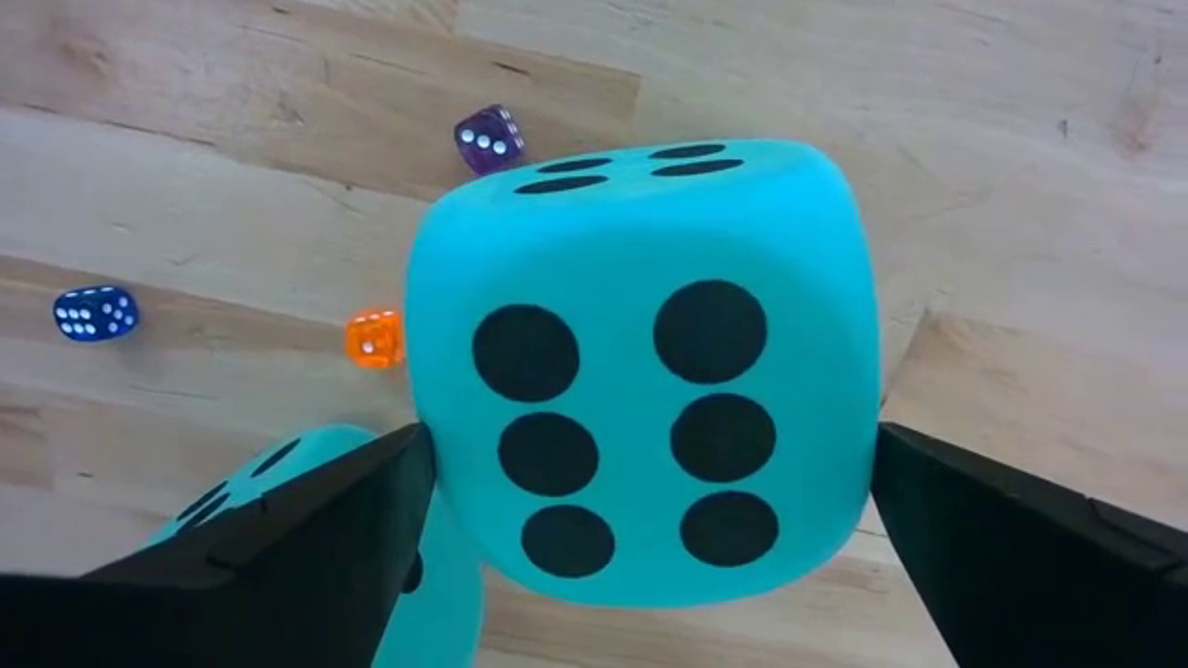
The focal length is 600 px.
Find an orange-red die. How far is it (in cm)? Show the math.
Pixel: (377, 323)
Edges: (374, 308), (374, 368)
Apparent span = 368 - 308 = 60 px
Actual span ≈ 1.7 cm
Depth = focal length × actual span / apparent span = 600 × 1.7 / 60 = 17.0 cm
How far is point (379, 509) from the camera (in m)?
0.09
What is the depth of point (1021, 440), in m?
0.18
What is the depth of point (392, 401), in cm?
19.4
